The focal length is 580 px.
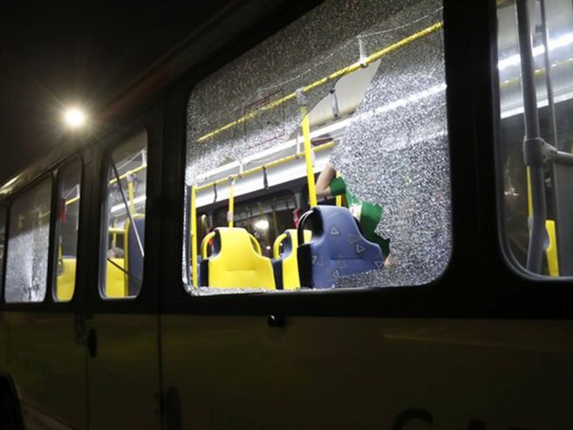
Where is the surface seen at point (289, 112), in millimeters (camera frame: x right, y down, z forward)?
(10, -416, 2346)

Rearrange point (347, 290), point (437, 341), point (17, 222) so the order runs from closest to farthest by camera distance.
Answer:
point (437, 341), point (347, 290), point (17, 222)

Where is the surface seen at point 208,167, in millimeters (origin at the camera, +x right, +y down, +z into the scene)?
(-360, -218, 2667)

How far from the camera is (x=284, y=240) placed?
4.18 metres

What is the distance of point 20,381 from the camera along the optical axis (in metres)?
4.36

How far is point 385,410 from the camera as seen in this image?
1.52 meters

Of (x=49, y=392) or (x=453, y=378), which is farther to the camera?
(x=49, y=392)

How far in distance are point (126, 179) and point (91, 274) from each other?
0.59m

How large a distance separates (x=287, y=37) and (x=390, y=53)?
40 cm

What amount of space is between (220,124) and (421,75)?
3.51 feet

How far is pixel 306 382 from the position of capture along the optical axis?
179 centimetres

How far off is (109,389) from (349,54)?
205 centimetres

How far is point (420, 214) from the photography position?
62.9 inches

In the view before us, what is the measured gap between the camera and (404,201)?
1.67 meters

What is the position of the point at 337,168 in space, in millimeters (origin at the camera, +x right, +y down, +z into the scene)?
(176, -161, 2010)

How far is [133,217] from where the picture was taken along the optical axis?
3034mm

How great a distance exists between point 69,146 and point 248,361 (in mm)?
2345

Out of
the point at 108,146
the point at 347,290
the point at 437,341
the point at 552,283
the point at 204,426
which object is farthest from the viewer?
the point at 108,146

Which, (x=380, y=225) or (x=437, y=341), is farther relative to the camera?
(x=380, y=225)

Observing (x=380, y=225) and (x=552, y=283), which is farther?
(x=380, y=225)

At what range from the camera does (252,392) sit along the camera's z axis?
2005 mm

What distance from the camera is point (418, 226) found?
1596mm

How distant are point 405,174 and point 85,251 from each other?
2.31 m
